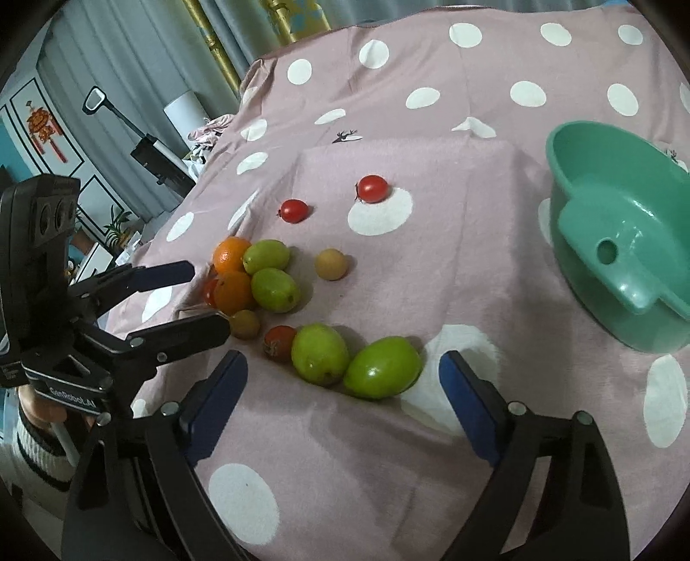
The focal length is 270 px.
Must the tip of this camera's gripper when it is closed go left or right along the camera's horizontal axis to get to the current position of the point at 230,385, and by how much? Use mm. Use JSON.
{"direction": "left", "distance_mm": 47}

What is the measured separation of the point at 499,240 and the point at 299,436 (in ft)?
0.577

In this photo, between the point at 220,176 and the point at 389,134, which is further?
the point at 220,176

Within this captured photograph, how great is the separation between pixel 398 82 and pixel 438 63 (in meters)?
0.096

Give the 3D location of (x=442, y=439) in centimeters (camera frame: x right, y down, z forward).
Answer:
(4.4, 7.3, 10.1)

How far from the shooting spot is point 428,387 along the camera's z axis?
13.5 cm

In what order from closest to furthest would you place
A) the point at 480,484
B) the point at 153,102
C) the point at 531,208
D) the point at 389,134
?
the point at 480,484 → the point at 531,208 → the point at 389,134 → the point at 153,102

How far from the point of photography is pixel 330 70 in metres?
0.456

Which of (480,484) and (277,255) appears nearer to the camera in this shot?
(480,484)

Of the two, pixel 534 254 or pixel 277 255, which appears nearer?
pixel 534 254

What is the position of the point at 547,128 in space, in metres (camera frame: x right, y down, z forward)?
(0.288, -0.219, 0.248)

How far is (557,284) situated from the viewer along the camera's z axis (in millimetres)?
146

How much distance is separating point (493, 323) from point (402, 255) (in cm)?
10.6

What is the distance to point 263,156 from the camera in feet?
1.513

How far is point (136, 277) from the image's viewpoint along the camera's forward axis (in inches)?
5.98

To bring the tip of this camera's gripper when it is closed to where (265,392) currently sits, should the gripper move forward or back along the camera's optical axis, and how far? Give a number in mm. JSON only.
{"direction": "forward", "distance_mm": 24}

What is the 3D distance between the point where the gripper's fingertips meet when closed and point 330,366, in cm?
2.5

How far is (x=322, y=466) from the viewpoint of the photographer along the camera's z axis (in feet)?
0.399

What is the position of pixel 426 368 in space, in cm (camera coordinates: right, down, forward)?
(4.7, 5.1, 14.5)

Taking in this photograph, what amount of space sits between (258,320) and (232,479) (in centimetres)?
13.5

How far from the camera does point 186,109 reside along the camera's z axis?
82.9cm

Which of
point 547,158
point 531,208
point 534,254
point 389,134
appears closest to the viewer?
point 547,158

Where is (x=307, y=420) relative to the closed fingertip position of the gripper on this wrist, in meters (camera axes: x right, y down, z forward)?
(-0.023, 0.042, 0.005)

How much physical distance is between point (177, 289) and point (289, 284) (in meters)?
0.206

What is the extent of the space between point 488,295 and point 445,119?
328 mm

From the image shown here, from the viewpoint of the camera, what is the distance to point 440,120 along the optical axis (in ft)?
1.090

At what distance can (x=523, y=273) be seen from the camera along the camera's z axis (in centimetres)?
13.6
